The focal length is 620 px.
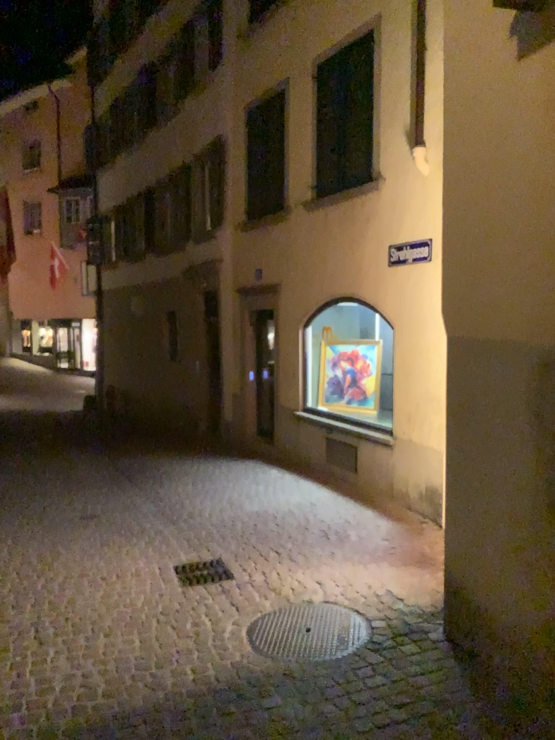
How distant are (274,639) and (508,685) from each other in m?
1.27

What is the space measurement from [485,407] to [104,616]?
8.62ft

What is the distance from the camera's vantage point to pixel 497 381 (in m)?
3.01

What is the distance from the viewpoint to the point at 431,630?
3520 mm

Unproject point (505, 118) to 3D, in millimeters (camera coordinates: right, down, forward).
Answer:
(1056, -1119, 2844)

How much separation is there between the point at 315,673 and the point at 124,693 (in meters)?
0.95

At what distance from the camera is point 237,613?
389 centimetres

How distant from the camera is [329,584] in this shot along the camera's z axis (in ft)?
14.1

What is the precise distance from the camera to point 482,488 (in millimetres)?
3139

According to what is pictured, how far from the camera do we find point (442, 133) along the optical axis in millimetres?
3316

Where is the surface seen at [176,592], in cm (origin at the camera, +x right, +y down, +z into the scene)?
(-68, 158, 423)

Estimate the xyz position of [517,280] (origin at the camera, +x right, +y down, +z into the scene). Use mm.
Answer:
(1103, -373, 2828)

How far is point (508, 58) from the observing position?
2.82m

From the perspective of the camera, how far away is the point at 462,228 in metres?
3.24

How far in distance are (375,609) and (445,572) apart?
63 cm

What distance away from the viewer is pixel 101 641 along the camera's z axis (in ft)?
11.5
